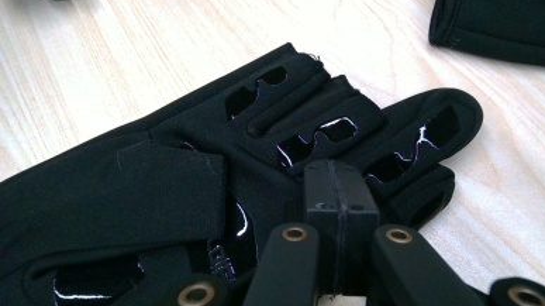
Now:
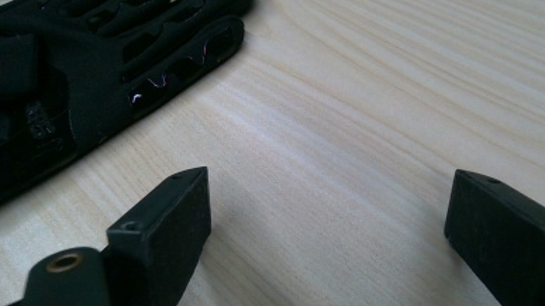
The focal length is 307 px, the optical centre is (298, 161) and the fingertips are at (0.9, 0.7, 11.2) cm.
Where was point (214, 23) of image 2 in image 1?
[425, 180]
